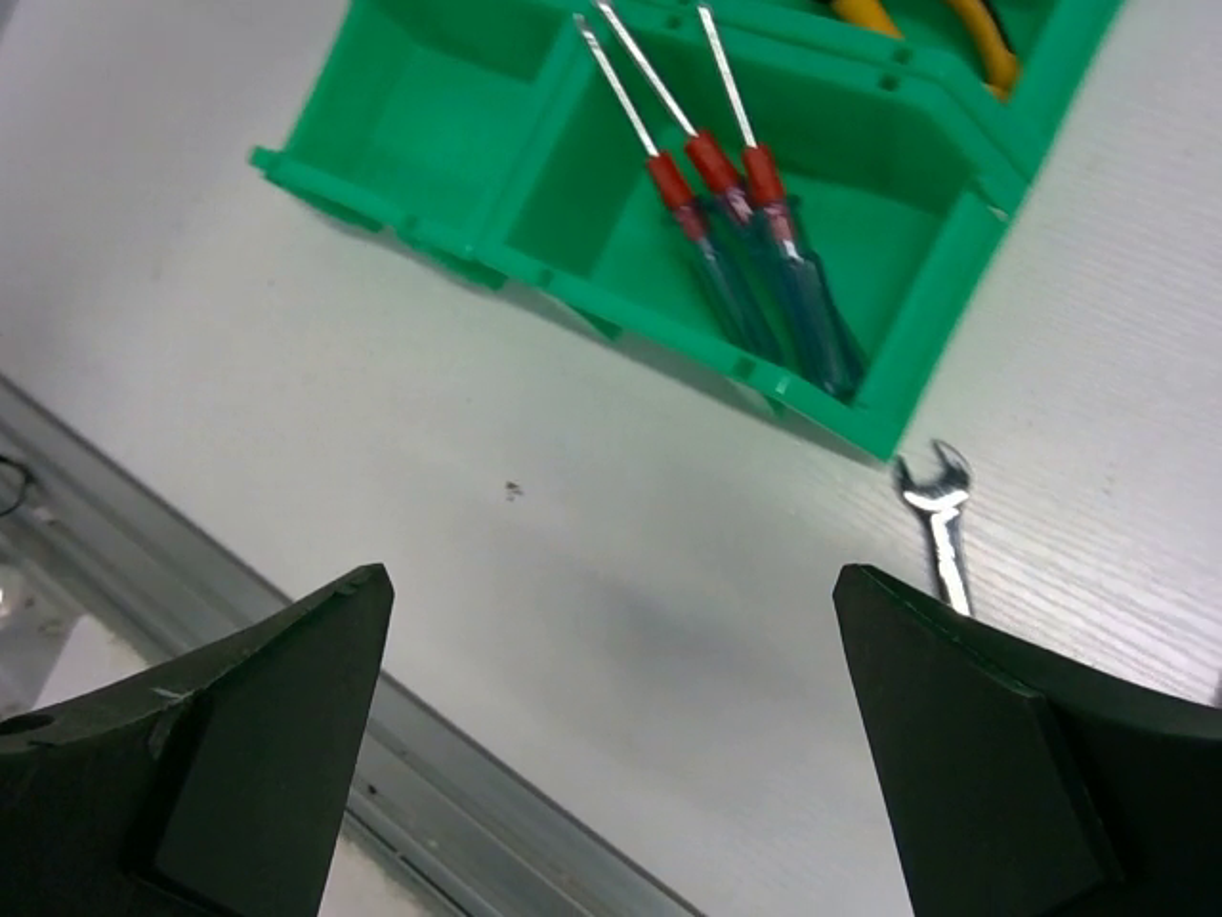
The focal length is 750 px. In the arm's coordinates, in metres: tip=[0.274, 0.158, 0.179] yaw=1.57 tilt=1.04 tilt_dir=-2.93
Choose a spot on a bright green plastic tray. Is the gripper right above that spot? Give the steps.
Bright green plastic tray: pixel (482, 144)
Going straight down, the gripper lands at: (766, 584)
Error right in the image ≈ -0.139 m
Error up in the image ≈ 0.235 m
Image right, in the arm's axes = (cos(yaw), sin(yaw)) = (cos(1.57), sin(1.57)) = (0.001, 1.000)
Image up, in the arm's axes = (-sin(yaw), cos(yaw)) = (-1.000, 0.001)
Move = error right * image right + error up * image up = -0.139 * (0.001, 1.000) + 0.235 * (-1.000, 0.001) = (-0.235, -0.139) m
Target = tip + move = (0.274, 0.158) + (-0.235, -0.139) = (0.039, 0.019) m
Length of the move = sqrt((-0.235)^2 + (-0.139)^2) = 0.273 m
Lined up (within 0.02 m)? 0.273 >= 0.02, so no
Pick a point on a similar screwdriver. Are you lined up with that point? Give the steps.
Similar screwdriver: pixel (739, 314)
Going straight down, the gripper lands at: (766, 584)
Error right in the image ≈ 0.000 m
Error up in the image ≈ 0.110 m
Image right, in the arm's axes = (cos(yaw), sin(yaw)) = (cos(1.57), sin(1.57)) = (0.001, 1.000)
Image up, in the arm's axes = (-sin(yaw), cos(yaw)) = (-1.000, 0.001)
Move = error right * image right + error up * image up = 0.000 * (0.001, 1.000) + 0.110 * (-1.000, 0.001) = (-0.110, 0.000) m
Target = tip + move = (0.274, 0.158) + (-0.110, 0.000) = (0.164, 0.158) m
Length of the move = sqrt((-0.110)^2 + 0.000^2) = 0.110 m
Lined up (within 0.02 m)? 0.110 >= 0.02, so no
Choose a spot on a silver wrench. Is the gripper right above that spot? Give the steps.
Silver wrench: pixel (940, 497)
Going straight down, the gripper lands at: (766, 584)
Error right in the image ≈ 0.073 m
Error up in the image ≈ 0.034 m
Image right, in the arm's axes = (cos(yaw), sin(yaw)) = (cos(1.57), sin(1.57)) = (0.001, 1.000)
Image up, in the arm's axes = (-sin(yaw), cos(yaw)) = (-1.000, 0.001)
Move = error right * image right + error up * image up = 0.073 * (0.001, 1.000) + 0.034 * (-1.000, 0.001) = (-0.034, 0.073) m
Target = tip + move = (0.274, 0.158) + (-0.034, 0.073) = (0.240, 0.231) m
Length of the move = sqrt((-0.034)^2 + 0.073^2) = 0.081 m
Lined up (within 0.02 m)? 0.081 >= 0.02, so no
